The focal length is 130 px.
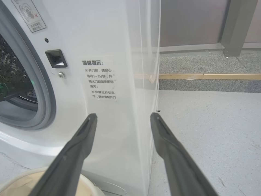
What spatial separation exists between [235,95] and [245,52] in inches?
15.15

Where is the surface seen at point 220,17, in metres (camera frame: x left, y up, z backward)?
(-0.607, 0.542, -0.904)

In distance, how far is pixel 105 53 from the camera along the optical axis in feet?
0.41

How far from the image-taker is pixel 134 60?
135 millimetres

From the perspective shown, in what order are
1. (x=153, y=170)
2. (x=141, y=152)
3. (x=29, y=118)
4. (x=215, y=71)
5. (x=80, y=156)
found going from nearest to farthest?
(x=80, y=156) < (x=141, y=152) < (x=29, y=118) < (x=153, y=170) < (x=215, y=71)

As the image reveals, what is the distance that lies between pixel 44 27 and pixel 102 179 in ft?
1.16

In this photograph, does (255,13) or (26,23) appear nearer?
(26,23)

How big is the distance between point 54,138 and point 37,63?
20.0 centimetres

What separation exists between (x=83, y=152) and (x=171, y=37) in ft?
3.67

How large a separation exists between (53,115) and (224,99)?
87.2 cm

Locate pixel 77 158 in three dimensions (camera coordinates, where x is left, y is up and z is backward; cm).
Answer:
(2.8, -3.3, -7.0)

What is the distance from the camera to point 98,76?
14.2 cm

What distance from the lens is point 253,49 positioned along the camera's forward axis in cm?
92.2

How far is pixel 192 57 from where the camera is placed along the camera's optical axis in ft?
3.18

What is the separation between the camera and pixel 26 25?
14.3cm

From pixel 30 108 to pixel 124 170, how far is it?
1.004ft

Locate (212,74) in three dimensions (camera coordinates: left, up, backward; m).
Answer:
(-0.476, 0.138, -0.788)

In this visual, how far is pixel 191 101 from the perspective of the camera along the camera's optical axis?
0.80 m

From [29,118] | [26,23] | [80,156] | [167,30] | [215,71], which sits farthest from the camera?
[167,30]

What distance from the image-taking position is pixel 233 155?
53.5 cm

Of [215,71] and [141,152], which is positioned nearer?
[141,152]

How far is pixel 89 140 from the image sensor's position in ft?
0.28

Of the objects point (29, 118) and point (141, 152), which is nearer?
point (141, 152)
